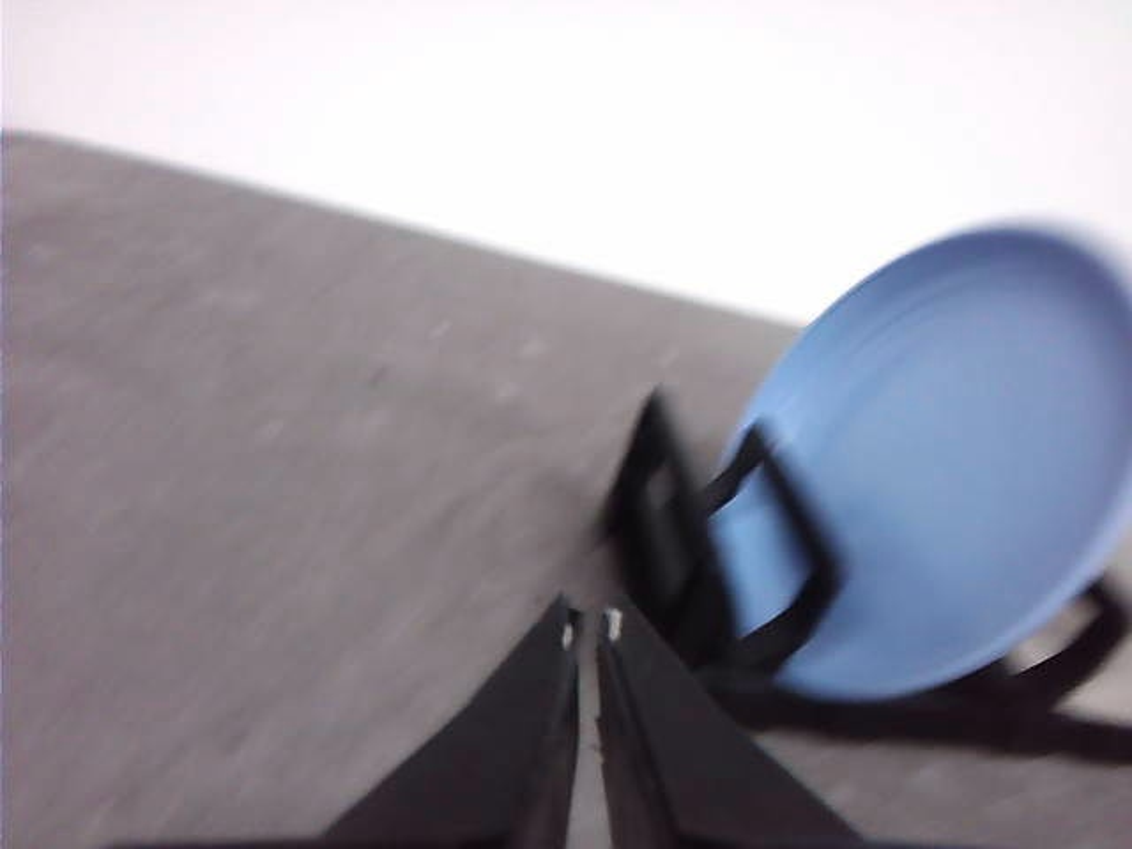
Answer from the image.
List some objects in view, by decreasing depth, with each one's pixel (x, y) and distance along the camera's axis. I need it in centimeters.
1. black dish rack: [657, 510]; 36.1 cm
2. blue plate: [957, 425]; 33.4 cm

